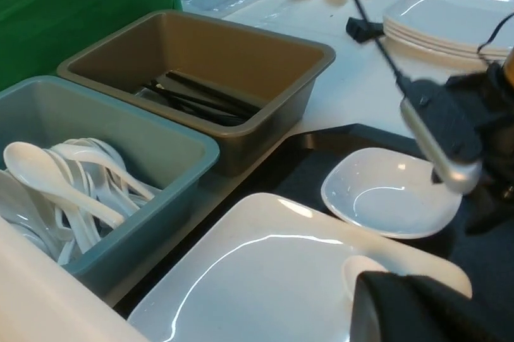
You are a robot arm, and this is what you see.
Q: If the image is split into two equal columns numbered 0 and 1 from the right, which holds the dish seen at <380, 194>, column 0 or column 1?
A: Column 0.
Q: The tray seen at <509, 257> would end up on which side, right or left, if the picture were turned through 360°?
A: Right.
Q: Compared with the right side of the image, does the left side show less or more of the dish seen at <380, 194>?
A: Less.
